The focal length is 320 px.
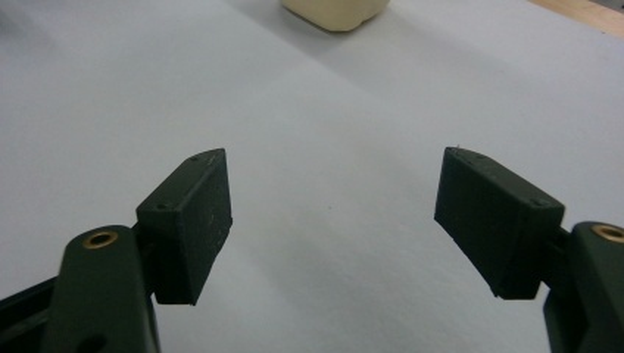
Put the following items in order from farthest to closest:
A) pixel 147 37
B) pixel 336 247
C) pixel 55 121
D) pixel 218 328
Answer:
pixel 147 37
pixel 55 121
pixel 336 247
pixel 218 328

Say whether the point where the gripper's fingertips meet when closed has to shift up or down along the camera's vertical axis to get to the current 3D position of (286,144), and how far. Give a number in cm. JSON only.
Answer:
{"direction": "up", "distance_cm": 2.6}

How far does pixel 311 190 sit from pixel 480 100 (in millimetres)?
147

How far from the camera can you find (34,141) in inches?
7.47

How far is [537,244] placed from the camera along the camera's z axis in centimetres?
7.3

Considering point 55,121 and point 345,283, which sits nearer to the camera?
point 345,283

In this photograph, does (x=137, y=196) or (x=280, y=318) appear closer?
(x=280, y=318)

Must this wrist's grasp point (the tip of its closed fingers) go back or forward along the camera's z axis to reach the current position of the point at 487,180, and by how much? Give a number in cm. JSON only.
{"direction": "back", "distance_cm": 3.0}

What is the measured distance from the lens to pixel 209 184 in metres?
0.088

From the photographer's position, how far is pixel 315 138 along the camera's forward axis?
20.4cm

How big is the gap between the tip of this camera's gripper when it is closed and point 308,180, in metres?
0.076

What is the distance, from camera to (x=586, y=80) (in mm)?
251

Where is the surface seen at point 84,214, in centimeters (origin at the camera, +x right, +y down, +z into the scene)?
(-11.9, 2.0, 16.7)

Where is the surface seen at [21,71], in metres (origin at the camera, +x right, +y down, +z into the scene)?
(-0.201, -0.073, 0.221)

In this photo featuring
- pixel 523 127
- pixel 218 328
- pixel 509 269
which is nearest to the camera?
pixel 509 269

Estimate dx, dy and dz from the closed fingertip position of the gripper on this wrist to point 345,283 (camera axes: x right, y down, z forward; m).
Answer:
(0.008, 0.046, 0.044)

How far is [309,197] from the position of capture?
18.1 centimetres

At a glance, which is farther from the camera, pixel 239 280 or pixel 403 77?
pixel 403 77

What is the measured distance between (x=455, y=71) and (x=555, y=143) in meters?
0.087

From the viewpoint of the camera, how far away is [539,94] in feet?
0.785

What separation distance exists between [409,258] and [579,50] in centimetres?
25.6

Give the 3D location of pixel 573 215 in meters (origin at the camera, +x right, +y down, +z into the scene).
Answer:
(0.151, 0.023, 0.184)

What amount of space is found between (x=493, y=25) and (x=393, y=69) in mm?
122

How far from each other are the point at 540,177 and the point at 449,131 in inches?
2.40

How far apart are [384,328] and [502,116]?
170 mm

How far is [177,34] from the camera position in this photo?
25.3 cm

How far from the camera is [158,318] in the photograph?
14.2 cm
